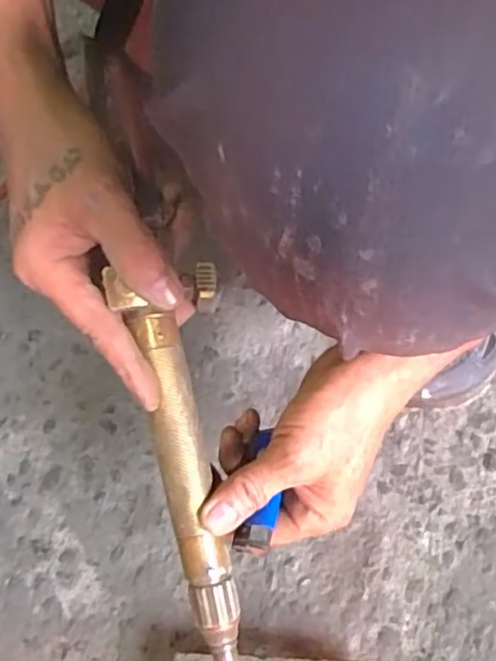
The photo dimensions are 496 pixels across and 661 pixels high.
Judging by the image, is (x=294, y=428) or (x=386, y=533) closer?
(x=294, y=428)

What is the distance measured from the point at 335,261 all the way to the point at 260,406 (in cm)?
39.2

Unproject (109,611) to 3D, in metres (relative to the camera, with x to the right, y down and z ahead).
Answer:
(-0.105, 0.214, 0.475)

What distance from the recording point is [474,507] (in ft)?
1.455

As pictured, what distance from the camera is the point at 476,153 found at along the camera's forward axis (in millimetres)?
121

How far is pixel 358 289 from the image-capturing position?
14.1 cm

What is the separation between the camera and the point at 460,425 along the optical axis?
47.4 cm

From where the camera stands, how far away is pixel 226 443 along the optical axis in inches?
15.09

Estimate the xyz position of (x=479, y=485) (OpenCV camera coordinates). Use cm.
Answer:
(17.2, 11.5, 45.0)

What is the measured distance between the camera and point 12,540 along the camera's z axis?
517mm

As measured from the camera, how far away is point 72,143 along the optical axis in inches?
12.81

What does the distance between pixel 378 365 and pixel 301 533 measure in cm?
10.6

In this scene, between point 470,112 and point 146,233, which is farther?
point 146,233

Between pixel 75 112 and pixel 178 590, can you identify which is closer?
pixel 75 112

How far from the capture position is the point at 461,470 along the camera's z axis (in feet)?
1.503

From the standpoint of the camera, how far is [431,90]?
0.118 meters

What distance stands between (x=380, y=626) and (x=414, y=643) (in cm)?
2.5

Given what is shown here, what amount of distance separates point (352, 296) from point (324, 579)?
1.167 ft

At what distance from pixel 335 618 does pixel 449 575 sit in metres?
0.087

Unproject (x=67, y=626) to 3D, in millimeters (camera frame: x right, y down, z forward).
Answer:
(-137, 226, 476)

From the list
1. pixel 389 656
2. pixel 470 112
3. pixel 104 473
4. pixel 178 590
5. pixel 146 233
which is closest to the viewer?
pixel 470 112

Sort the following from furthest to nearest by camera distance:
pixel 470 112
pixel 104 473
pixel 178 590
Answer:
pixel 104 473 → pixel 178 590 → pixel 470 112

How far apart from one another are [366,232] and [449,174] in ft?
0.064
